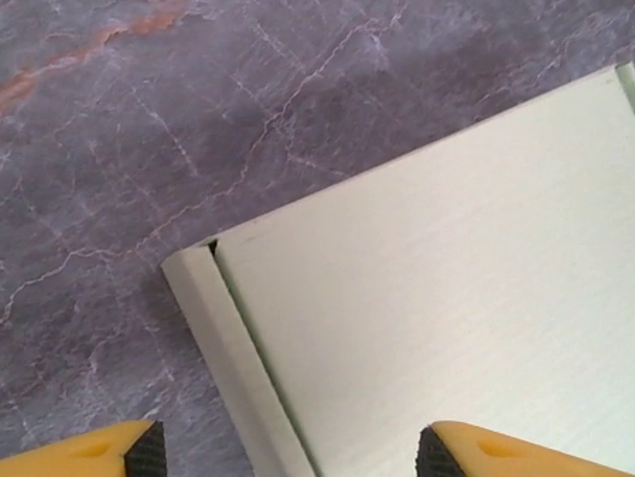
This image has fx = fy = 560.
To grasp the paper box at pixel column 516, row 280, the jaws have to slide right.
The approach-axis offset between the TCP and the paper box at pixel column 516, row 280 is 57 millimeters.
